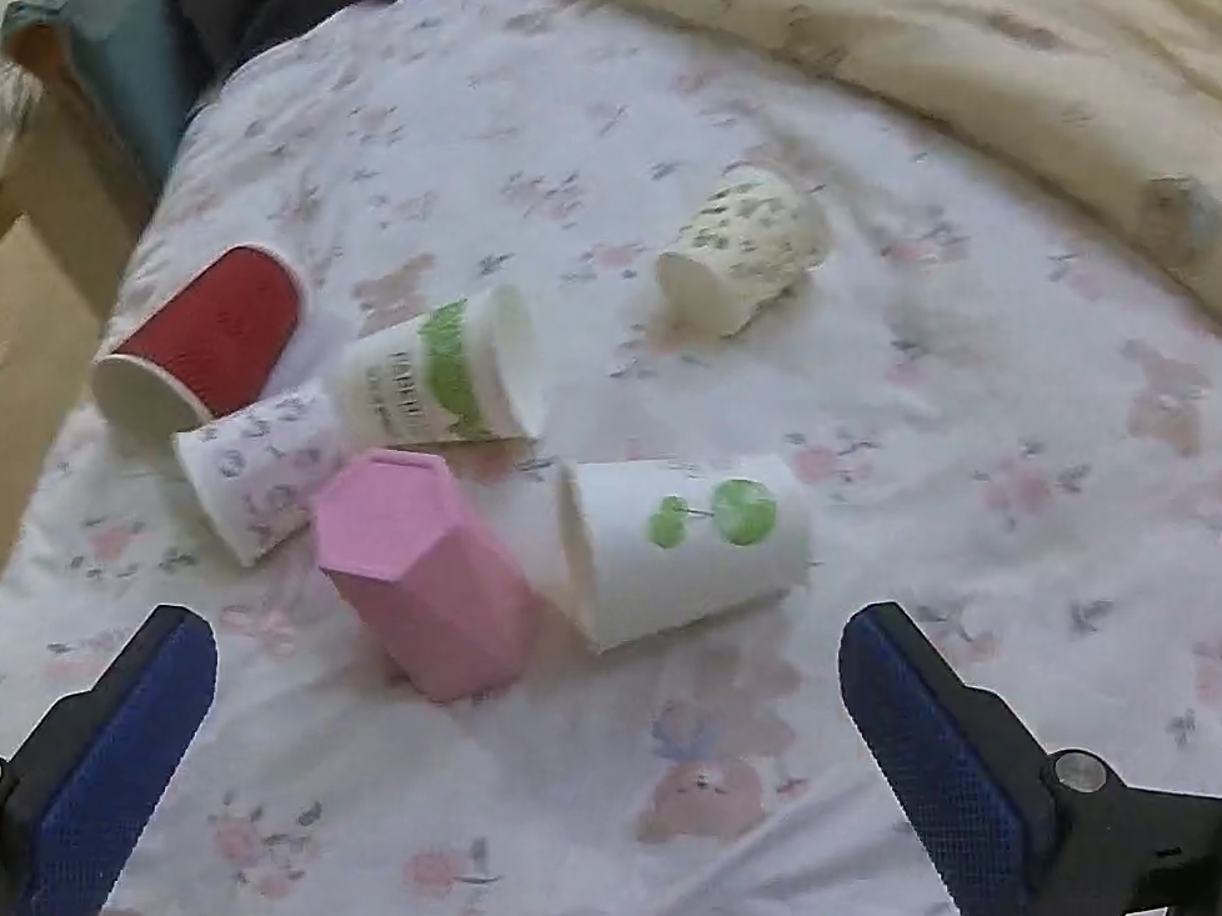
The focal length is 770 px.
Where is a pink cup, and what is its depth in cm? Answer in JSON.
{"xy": [401, 541], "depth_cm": 23.3}
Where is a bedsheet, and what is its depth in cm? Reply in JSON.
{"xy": [636, 896], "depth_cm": 21.5}
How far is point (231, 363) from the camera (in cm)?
37.8
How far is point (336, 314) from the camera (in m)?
0.453
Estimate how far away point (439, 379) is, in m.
0.328
